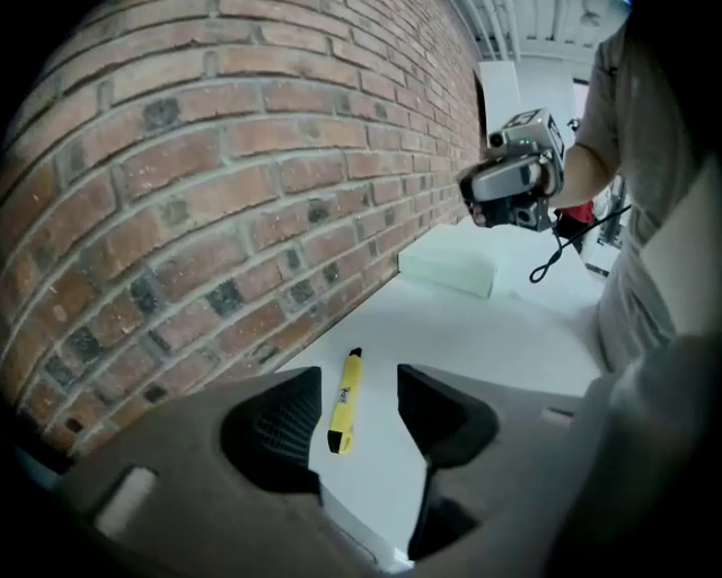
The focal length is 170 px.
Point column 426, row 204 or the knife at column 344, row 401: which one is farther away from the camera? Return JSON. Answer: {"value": "point column 426, row 204"}
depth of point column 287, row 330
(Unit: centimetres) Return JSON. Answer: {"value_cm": 27.6}
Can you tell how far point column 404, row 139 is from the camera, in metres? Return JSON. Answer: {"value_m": 0.338}
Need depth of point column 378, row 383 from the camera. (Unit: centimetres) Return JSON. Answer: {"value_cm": 24.3}
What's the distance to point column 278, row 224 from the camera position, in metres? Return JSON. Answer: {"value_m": 0.213}
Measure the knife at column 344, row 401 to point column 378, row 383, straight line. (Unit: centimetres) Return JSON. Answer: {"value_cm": 5.8}
